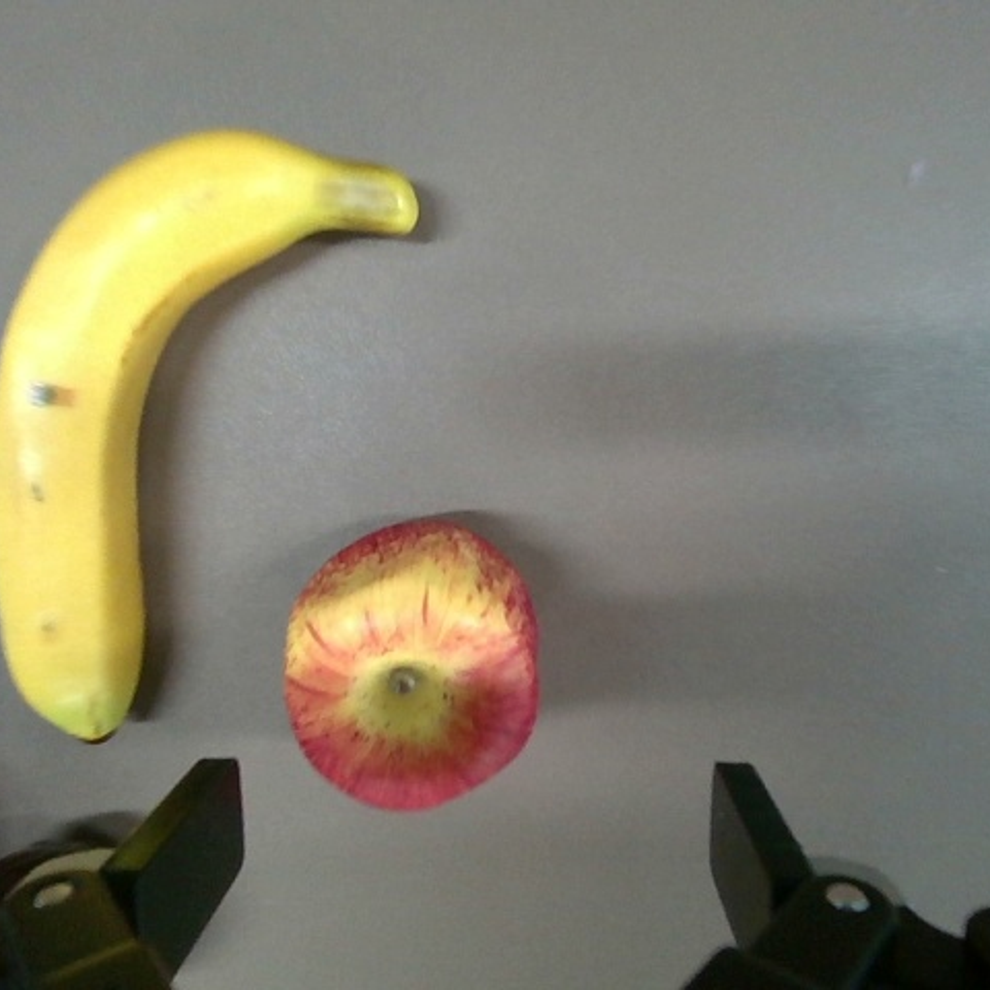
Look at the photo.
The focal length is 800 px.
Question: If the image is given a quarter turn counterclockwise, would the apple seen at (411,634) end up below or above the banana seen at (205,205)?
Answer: above

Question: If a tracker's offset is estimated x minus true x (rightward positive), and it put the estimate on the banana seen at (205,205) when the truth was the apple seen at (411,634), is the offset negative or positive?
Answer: negative

